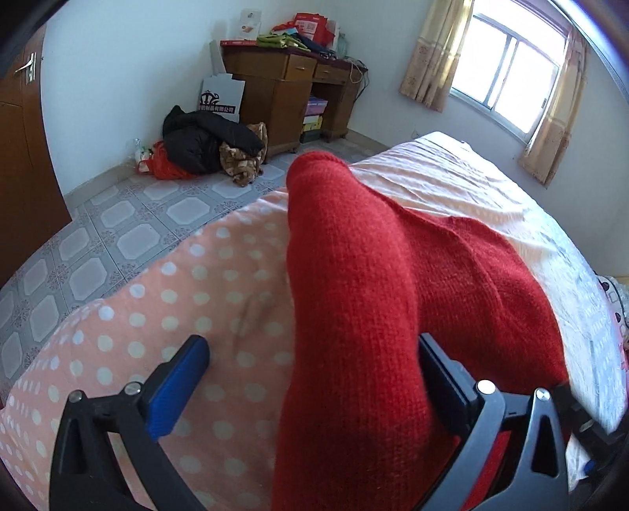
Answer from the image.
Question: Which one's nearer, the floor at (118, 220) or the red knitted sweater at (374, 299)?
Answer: red knitted sweater

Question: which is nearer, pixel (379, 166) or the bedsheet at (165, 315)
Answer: bedsheet at (165, 315)

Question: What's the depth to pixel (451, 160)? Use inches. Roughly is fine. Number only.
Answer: 20

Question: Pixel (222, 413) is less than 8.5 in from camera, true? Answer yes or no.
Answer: yes

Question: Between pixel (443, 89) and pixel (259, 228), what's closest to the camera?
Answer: pixel (259, 228)

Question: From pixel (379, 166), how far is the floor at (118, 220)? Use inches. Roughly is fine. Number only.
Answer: 46

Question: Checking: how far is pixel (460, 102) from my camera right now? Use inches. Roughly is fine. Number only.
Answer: 53

